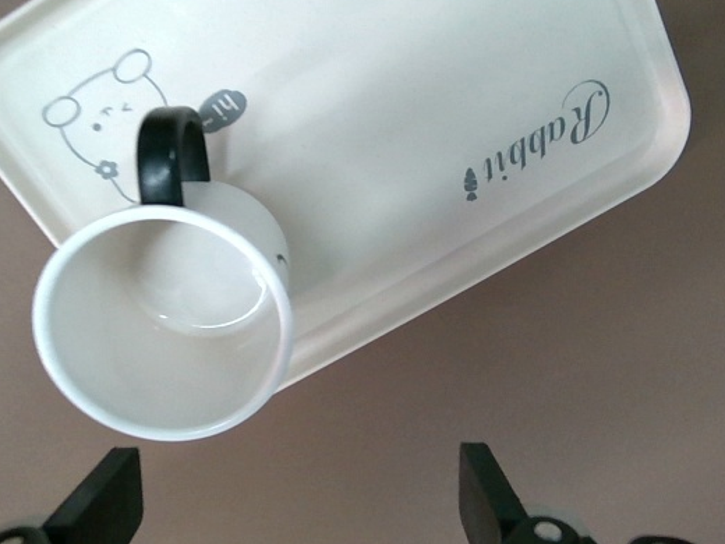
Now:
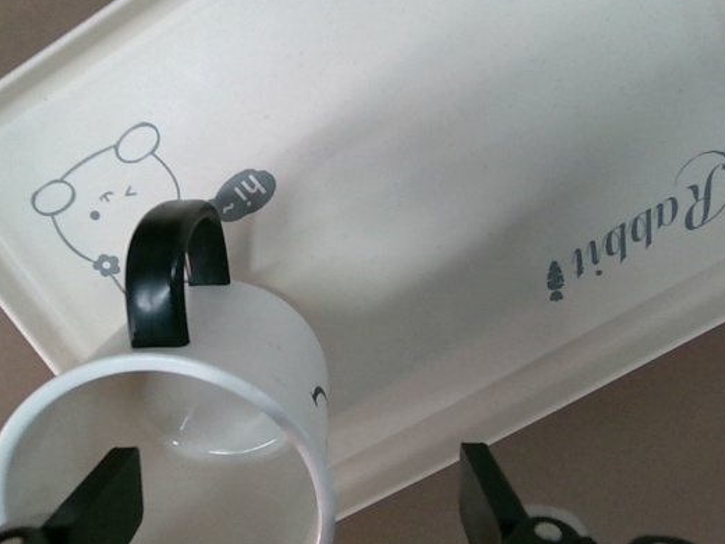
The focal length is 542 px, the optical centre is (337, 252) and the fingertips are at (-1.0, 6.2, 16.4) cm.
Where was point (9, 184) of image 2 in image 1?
[23, 99]
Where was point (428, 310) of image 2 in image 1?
[370, 208]
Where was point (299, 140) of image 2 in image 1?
[265, 65]
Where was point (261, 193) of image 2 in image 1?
[235, 109]
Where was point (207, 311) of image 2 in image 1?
[194, 195]
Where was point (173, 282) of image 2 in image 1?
[172, 163]
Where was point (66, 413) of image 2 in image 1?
[84, 270]
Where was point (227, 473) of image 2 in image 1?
[208, 341]
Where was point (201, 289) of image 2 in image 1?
[188, 183]
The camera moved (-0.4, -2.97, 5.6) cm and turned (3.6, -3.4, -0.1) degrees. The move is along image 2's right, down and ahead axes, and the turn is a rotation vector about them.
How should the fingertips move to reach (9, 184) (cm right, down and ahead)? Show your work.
In image 1: (23, 99)
Lens distortion: small
Corrected for the turn = (23, 99) rotated by (-3.6, 3.4, 0.1) degrees = (69, 139)
Shift in x = 69 - 9 = 60 px
Pixels from centre = 69 - 337 = -268 px
Depth = (focal length * move right - pixels from centre * move ahead) / shift = (542 * (-0.4) - (-268) * 5.6) / 60 = (-216.8 - (-1500.8)) / 60 = 1284 / 60 = 21.4 cm
Right of the camera: about -13.2 cm
Down from the camera: about -2.7 cm
Offset = (right, down, depth) - fingertips = (-13.2, -2.7, 21.4) - (-1.0, 6.2, 16.4) = (-12.2, -8.9, 5.0) cm
Between the fingers? no
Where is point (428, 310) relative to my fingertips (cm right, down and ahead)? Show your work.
In image 1: (370, 208)
Lens distortion: small
Corrected for the turn = (370, 208) rotated by (-3.6, 3.4, 0.1) degrees = (402, 242)
Shift in y = 242 - 310 = -68 px
Pixels from centre = 242 - 252 = -10 px
Depth = (focal length * move down - pixels from centre * move ahead) / shift = (542 * (-2.97) - (-10) * 5.6) / (-68) = (-1609.74 - (-56)) / (-68) = -1553.74 / (-68) = 22.8 cm
Right of the camera = (x - centre x) * depth / focal length = (428 - 337) * 22.8 / 542 = 3.8 cm
Down from the camera = (y - centre y) * depth / focal length = (310 - 252) * 22.8 / 542 = 2.4 cm
Offset = (right, down, depth) - fingertips = (3.8, 2.4, 22.8) - (-1.0, 6.2, 16.4) = (4.8, -3.8, 6.4) cm
Between the fingers? no
